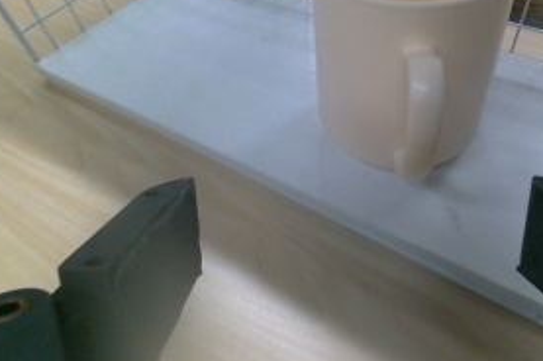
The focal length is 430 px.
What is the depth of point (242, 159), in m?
0.224
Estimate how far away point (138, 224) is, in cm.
7.6
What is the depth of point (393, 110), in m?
0.175
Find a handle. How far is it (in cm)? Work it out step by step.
Pixel: (414, 155)
Endpoints: (414, 177), (426, 50)
Apparent span = √((426 − 414)² + (177 − 50)²) = 128 px
Real span ≈ 4.8 cm
Distance from the camera = focal length × real span / apparent span = 430 × 4.8 / 128 = 16.1 cm
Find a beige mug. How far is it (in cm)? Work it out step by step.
Pixel: (383, 116)
Endpoints: (316, 57), (496, 57)
Apparent span = 496 − 316 = 180 px
Real span ≈ 7.4 cm
Distance from the camera = focal length × real span / apparent span = 430 × 7.4 / 180 = 17.7 cm
